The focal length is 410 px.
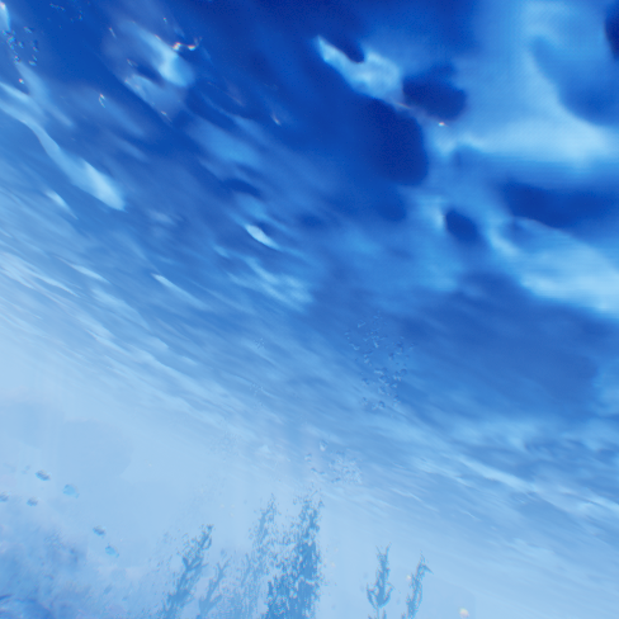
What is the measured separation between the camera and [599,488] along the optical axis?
1607 centimetres

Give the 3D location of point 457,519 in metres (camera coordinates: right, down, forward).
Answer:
(9.72, 14.04, 28.38)

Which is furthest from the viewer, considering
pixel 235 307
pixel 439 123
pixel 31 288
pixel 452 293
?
pixel 31 288

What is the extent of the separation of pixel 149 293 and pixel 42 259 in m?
6.27

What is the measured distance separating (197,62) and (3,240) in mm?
16727

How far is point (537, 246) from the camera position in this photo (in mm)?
8177

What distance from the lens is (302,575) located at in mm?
16502

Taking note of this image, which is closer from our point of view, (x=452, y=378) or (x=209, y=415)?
(x=452, y=378)

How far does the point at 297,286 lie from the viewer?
12.3 m

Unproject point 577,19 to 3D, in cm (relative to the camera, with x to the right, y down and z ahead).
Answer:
(324, -354, 524)

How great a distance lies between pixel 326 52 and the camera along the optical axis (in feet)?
21.2

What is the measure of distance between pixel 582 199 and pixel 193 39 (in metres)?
7.18

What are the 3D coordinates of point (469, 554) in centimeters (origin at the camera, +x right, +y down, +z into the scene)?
(1377, 2138, 3711)

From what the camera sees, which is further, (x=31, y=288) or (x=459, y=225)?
(x=31, y=288)

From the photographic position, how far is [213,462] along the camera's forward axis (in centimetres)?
5716

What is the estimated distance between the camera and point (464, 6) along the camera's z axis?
17.9ft

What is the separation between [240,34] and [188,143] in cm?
300

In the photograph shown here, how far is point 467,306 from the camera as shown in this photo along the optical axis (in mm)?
10294

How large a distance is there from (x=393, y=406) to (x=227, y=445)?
28478 millimetres

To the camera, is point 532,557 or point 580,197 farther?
point 532,557

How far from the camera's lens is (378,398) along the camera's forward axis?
1689cm

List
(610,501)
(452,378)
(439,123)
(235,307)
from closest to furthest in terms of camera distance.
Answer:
(439,123) → (452,378) → (235,307) → (610,501)

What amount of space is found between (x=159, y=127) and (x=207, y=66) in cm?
227
